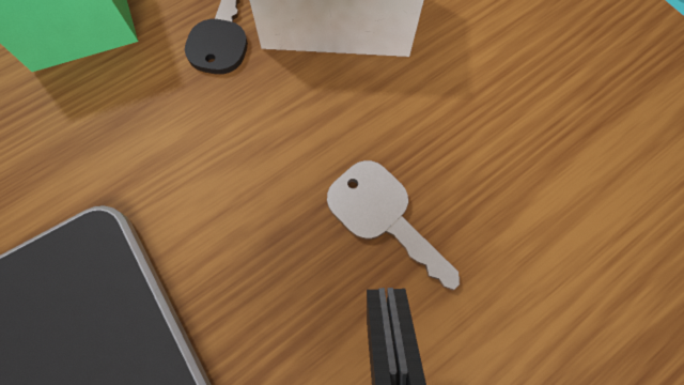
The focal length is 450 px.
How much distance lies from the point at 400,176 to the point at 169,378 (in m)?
0.10

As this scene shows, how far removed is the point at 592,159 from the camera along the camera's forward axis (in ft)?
0.55

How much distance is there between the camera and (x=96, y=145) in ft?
0.55

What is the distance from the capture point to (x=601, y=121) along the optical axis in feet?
0.57

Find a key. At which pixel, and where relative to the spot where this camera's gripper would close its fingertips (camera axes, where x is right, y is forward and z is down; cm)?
(384, 215), offset (0.3, 4.0, -2.1)

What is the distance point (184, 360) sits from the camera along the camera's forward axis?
0.446 feet

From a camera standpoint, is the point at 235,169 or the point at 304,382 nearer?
the point at 304,382

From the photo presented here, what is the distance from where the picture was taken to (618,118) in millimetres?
175

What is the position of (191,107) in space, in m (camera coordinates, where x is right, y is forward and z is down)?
(-0.058, 0.173, -0.033)

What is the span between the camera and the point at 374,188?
0.16 m

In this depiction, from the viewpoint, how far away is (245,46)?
0.589 ft

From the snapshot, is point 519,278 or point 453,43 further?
point 453,43

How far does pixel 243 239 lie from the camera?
157 mm

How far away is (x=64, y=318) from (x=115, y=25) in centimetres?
10.7

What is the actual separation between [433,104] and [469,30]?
39mm

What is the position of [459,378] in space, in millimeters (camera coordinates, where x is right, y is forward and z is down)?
(37, 143, 59)
